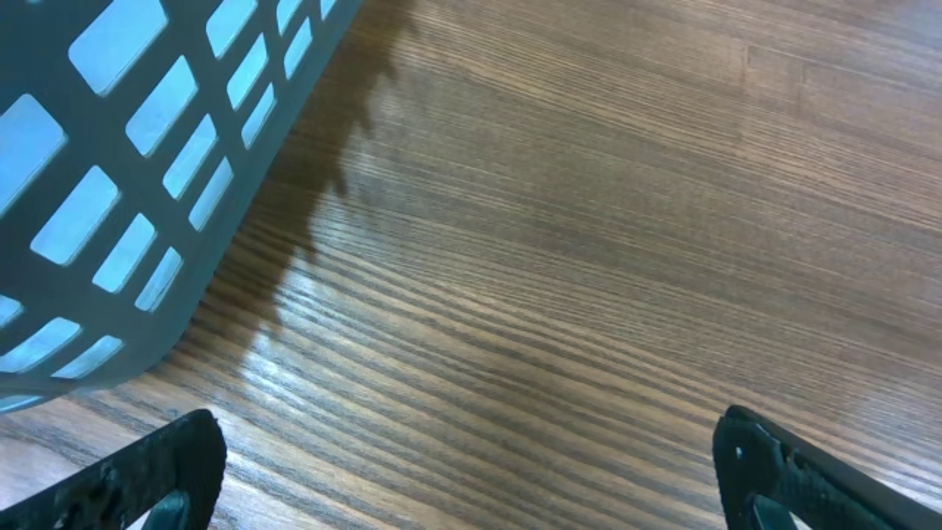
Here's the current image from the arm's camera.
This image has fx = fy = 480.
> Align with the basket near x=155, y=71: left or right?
Left.
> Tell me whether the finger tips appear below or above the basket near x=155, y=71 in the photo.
Below.
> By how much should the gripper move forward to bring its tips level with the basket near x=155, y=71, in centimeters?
Roughly 5.1 cm.
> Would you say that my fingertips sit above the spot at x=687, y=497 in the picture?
Yes.
